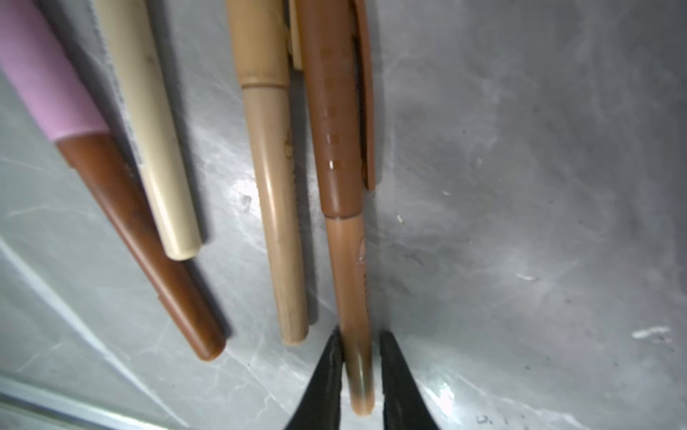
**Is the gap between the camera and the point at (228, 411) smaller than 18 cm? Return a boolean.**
true

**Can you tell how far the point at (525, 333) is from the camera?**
approximately 9.1 cm

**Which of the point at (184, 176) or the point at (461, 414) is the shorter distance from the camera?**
the point at (184, 176)

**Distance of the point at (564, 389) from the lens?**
approximately 9.8 cm

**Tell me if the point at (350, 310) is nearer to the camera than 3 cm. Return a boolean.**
false

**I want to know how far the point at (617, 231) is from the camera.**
approximately 7.8 cm

